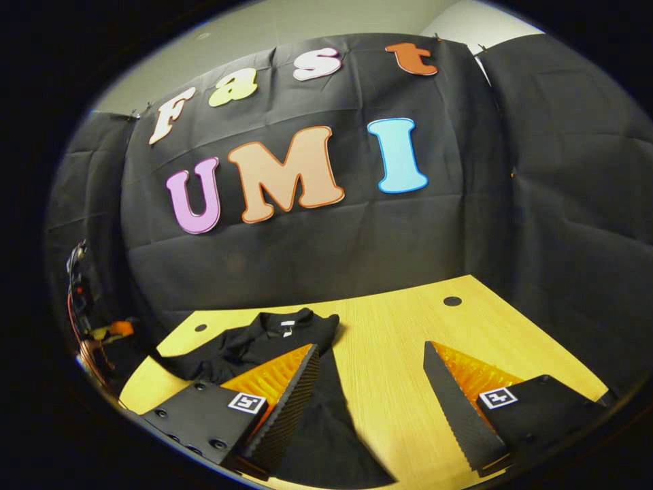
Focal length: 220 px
Distance of the spot at <345, 288> from the lens?
0.749m.
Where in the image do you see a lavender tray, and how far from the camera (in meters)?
Not in this picture.
How far apart, point to point, are the spot at <375, 396> and the spot at <372, 402>?
0.014m.
What's the distance from my viewpoint to the garment at pixel <253, 344>?
0.459m.
